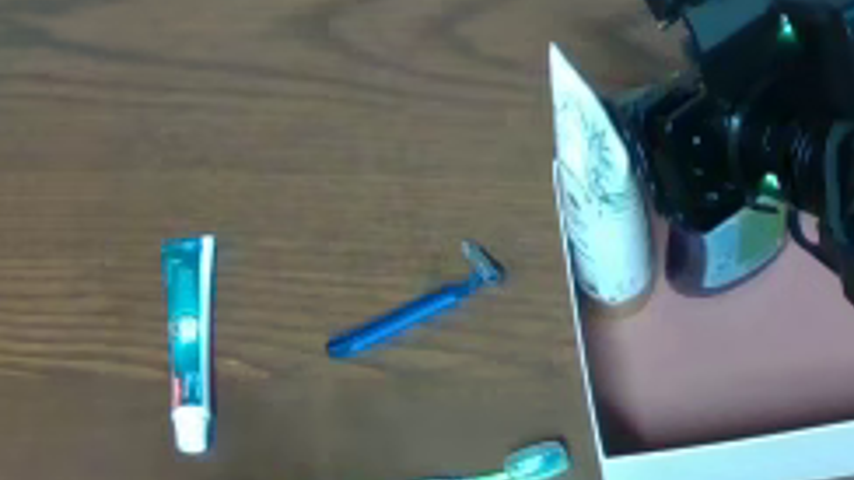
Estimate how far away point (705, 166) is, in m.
0.77
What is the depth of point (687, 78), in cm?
76.3
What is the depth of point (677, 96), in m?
0.76
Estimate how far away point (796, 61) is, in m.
0.67
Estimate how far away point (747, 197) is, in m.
0.79
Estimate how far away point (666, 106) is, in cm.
76.2
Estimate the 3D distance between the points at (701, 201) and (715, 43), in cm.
10.6
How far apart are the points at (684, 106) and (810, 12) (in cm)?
11.4
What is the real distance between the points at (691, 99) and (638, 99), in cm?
2.6
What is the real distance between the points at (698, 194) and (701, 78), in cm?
5.4
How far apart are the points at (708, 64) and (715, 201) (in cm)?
6.5
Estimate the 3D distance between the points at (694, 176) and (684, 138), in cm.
2.1
